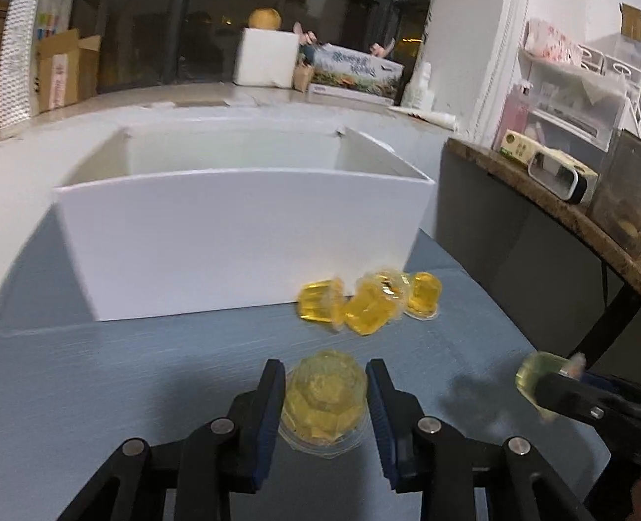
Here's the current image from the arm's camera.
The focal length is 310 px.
point (336, 157) vs point (322, 173) farther = Point (336, 157)
point (407, 298) camera range = 24.5 cm
point (322, 173) → point (407, 298) length = 12.4 cm
lens-to-point (396, 190) distance = 22.5 cm
point (142, 367) depth = 18.1 cm
Euclidean distance point (142, 367) to point (336, 157) = 34.6 cm
greater camera distance (point (528, 260), point (192, 231)) = Point (528, 260)
